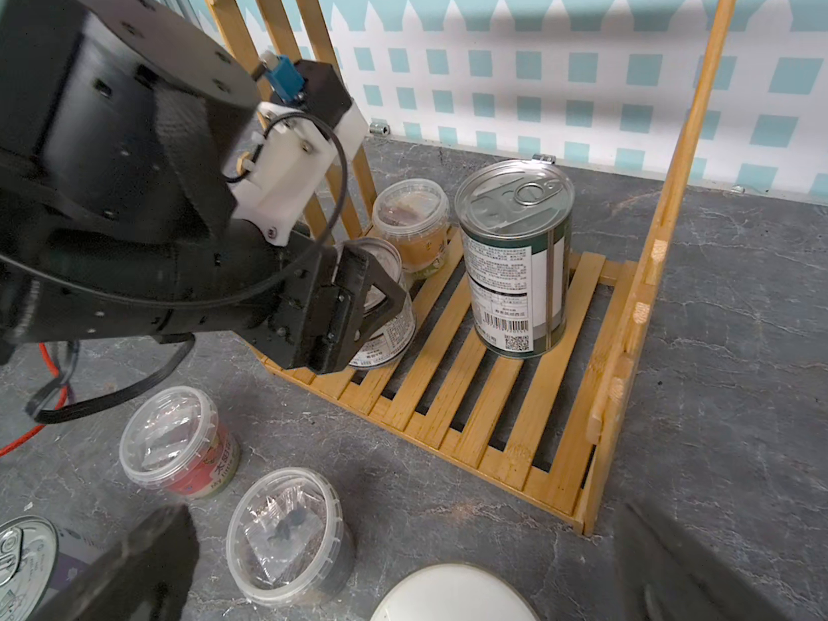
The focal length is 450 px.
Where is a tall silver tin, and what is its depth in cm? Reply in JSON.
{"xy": [514, 258], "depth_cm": 28.7}
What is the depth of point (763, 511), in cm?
27.4
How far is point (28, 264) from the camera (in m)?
0.155
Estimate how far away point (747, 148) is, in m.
0.457
